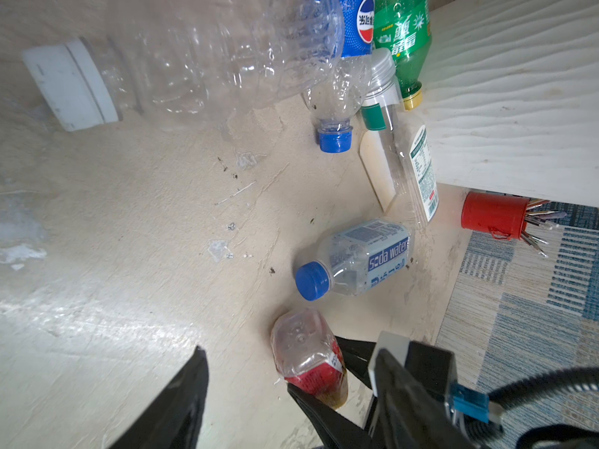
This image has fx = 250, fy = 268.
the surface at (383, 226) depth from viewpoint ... 0.303 m.
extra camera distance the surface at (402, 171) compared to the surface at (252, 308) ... 0.046 m.
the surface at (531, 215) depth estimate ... 0.589 m.
